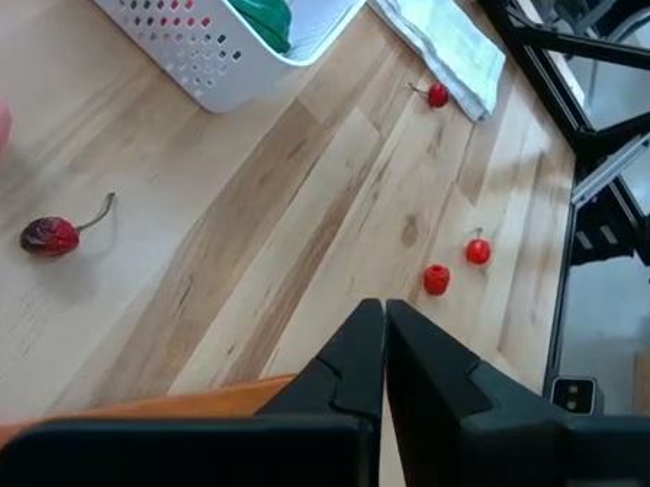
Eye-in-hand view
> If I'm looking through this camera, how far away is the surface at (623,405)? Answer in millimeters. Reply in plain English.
2804 millimetres from the camera.
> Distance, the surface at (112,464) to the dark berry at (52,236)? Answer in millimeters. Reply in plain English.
My estimate is 211 millimetres.
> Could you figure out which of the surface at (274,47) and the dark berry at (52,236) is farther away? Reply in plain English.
The surface at (274,47) is the more distant one.
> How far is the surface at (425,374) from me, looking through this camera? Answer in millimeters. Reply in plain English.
70 millimetres.
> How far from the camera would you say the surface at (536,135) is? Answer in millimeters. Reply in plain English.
Roughly 644 millimetres from the viewpoint.
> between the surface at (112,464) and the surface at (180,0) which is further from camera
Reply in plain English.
The surface at (180,0) is the farther one.
